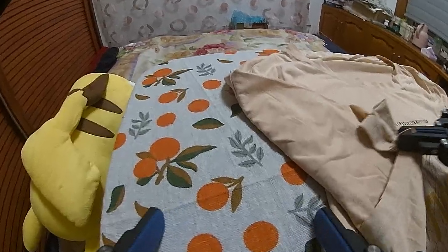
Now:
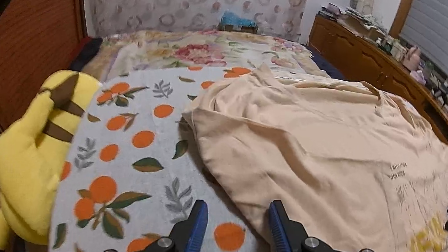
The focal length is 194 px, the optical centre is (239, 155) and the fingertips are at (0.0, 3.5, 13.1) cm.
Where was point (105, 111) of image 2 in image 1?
[154, 90]
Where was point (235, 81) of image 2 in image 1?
[267, 57]
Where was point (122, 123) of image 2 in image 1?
[174, 96]
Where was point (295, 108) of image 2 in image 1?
[325, 76]
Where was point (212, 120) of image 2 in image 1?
[250, 81]
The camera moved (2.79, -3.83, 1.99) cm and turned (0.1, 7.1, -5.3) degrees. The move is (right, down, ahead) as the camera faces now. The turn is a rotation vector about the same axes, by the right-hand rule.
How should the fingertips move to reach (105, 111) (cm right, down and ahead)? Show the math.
Same point in image 1: (154, 90)
Lens distortion: noticeable, but triangulation still works here
Without the rotation = (154, 90) rotated by (-0.1, -7.1, 5.3) degrees = (131, 77)
Disparity in y = 77 - 111 = -34 px
Pixels from centre = 77 - 155 = -78 px
Depth = (focal length × move down - pixels from centre × move ahead) / disparity = (194 × (-3.83) - (-78) × 1.99) / (-34) = (-743.02 - (-155.22)) / (-34) = -587.8 / (-34) = 17.3 cm
Right of the camera ≈ -14.9 cm
Down from the camera ≈ -5.0 cm
From the fingertips = (right, down, depth) - fingertips = (-14.9, -5.0, 17.3) - (0.0, 3.5, 13.1) = (-14.9, -8.5, 4.2) cm
If I closed now, would that point be between the fingertips? no
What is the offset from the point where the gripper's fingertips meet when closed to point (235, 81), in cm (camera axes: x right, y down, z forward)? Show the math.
Same point in image 1: (267, 57)
Lens distortion: too large to triangulate
Estimated depth ≈ 21.7 cm
Right of the camera ≈ -0.6 cm
Down from the camera ≈ -8.8 cm
From the fingertips = (right, down, depth) - fingertips = (-0.6, -8.8, 21.7) - (0.0, 3.5, 13.1) = (-0.6, -12.3, 8.6) cm
If I closed now, would that point be between the fingertips? no
